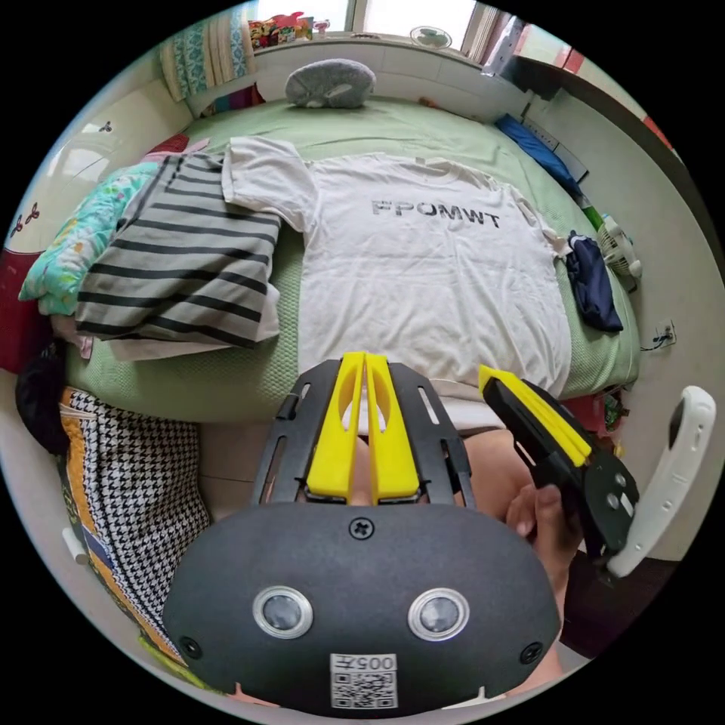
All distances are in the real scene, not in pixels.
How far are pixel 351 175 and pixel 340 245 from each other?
0.259m

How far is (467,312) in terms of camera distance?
0.383 meters

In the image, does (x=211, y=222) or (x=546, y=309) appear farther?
(x=546, y=309)

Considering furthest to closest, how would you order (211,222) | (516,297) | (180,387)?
(516,297), (180,387), (211,222)

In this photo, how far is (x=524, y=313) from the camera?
39.1 centimetres

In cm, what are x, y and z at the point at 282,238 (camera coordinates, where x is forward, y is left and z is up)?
(38.2, 17.4, 27.1)

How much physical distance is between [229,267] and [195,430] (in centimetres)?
90.1

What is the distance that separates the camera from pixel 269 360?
36.8cm

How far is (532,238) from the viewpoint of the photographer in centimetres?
42.7

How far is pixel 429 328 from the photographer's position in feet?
1.228

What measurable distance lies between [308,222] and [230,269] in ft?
0.658

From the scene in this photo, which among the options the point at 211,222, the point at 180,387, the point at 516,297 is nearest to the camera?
the point at 211,222

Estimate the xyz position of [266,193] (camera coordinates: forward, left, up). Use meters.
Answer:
(0.288, 0.180, 0.317)

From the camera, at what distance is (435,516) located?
0.049 m

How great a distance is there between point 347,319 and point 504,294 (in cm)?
34.9

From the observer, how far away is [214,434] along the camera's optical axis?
2.752 feet

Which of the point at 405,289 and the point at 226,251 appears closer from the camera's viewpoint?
the point at 226,251

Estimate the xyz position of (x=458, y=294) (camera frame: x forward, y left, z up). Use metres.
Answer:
(0.390, -0.187, 0.145)

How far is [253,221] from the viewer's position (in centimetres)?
28.6

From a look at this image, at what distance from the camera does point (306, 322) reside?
369 millimetres

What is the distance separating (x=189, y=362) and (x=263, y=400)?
18.4cm

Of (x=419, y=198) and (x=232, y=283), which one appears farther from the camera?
(x=419, y=198)

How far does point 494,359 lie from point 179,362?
0.633m
